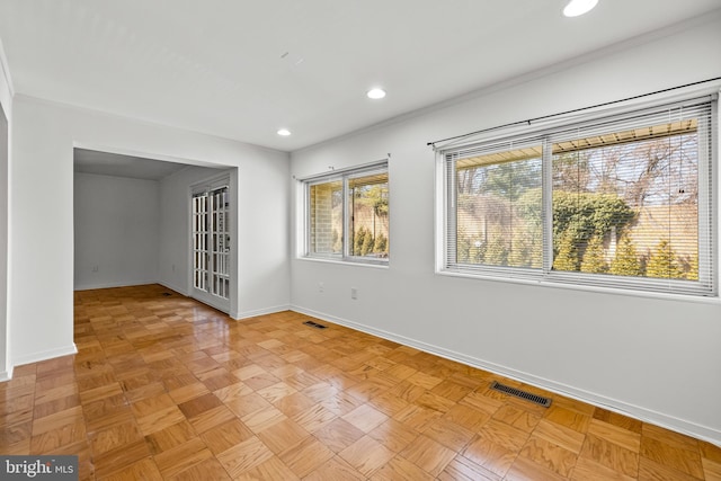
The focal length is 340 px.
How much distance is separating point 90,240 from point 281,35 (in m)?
7.22

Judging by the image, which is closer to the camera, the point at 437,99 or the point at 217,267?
the point at 437,99

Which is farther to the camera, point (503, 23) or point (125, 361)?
point (125, 361)

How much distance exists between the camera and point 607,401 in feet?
7.44

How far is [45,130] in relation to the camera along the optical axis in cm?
308

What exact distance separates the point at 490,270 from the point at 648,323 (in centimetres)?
111

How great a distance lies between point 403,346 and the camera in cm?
348

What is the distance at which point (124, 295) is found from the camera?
625cm

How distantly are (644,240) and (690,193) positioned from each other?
14.1 inches

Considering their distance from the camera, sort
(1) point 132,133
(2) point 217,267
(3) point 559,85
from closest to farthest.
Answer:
1. (3) point 559,85
2. (1) point 132,133
3. (2) point 217,267

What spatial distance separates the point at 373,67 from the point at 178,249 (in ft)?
18.7

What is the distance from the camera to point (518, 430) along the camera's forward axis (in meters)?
2.04

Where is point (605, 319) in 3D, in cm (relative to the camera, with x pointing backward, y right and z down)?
(-227, 165, 53)

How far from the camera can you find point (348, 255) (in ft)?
14.3

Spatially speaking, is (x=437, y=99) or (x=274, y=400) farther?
(x=437, y=99)

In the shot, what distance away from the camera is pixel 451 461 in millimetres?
1781

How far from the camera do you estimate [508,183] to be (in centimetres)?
283

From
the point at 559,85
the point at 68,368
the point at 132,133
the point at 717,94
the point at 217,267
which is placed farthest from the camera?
the point at 217,267

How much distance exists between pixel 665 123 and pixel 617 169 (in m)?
0.35

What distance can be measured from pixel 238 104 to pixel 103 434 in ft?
8.93

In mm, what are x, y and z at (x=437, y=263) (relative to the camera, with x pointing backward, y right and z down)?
(-3217, 738, 215)

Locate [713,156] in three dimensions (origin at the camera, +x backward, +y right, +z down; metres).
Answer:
(-1.96, 2.06, -0.49)

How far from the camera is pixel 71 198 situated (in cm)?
326
